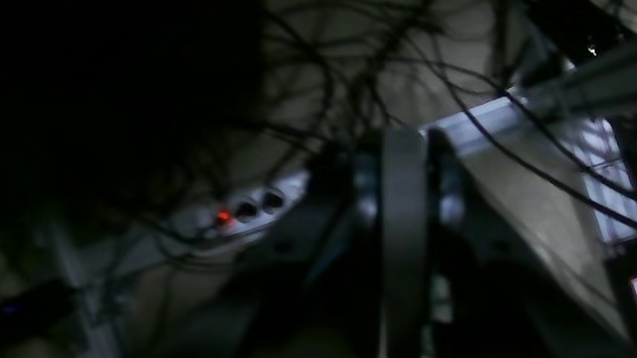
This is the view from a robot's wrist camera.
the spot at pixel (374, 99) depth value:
76.7 cm
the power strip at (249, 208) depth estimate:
80.5 cm
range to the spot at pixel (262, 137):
81.2 cm
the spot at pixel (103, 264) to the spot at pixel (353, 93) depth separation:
12.6 cm
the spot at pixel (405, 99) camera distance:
75.8 cm
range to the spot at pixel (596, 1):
69.2 cm
